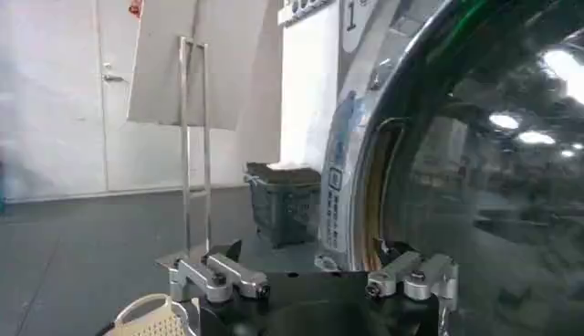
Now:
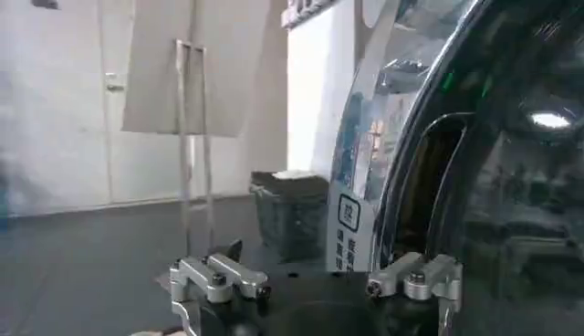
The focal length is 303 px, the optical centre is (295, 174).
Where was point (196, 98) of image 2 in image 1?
[197, 92]
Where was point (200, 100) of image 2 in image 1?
[200, 95]
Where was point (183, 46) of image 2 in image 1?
[186, 43]
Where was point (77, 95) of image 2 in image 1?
[75, 84]
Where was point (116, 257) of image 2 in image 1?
[117, 240]
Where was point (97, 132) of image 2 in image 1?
[94, 122]
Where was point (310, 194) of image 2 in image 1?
[302, 185]
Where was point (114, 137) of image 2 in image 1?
[110, 126]
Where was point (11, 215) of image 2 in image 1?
[9, 201]
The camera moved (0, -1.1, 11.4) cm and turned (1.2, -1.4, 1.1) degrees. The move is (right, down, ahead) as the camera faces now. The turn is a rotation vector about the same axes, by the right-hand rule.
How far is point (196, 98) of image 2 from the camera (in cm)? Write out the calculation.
In image 1: (197, 92)
Lens distortion: small
Corrected for the turn = (197, 92) rotated by (-1.2, 1.4, -1.1) degrees = (204, 101)
Disparity in x = 204 - 196 = 8 px, too small to triangulate
Depth by eye: about 135.6 cm
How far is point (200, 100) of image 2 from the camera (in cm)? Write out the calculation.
In image 1: (200, 95)
Lens distortion: small
Corrected for the turn = (200, 95) rotated by (-1.2, 1.4, -1.1) degrees = (207, 104)
Disparity in x = 207 - 200 = 7 px, too small to triangulate
Depth by eye: about 137.5 cm
